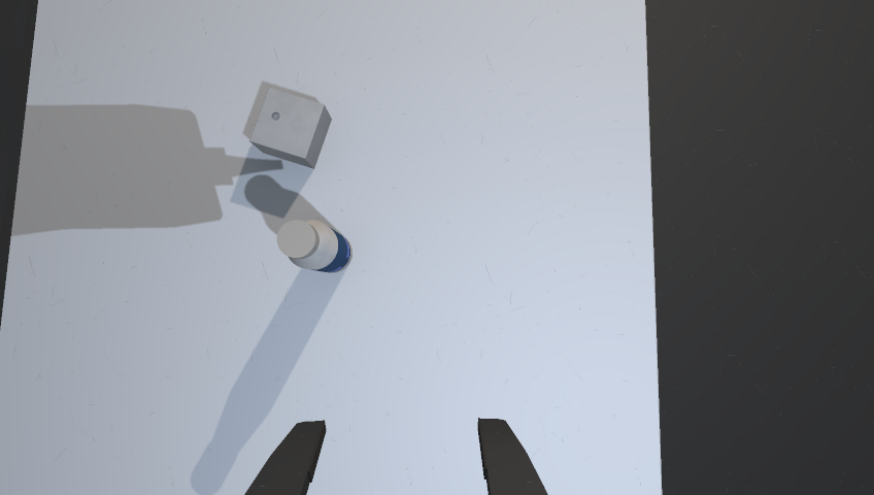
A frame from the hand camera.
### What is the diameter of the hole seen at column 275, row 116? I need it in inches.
about 0.3 in

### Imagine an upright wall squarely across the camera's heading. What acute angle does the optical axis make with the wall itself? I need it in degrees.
about 6 degrees

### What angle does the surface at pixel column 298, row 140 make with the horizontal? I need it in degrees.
about 0 degrees

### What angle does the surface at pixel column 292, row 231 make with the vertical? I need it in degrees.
about 90 degrees

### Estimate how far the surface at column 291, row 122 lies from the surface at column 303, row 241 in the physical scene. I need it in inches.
about 6.8 in

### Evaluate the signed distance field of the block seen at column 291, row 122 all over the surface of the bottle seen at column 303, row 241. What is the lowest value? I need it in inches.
about 3.0 in

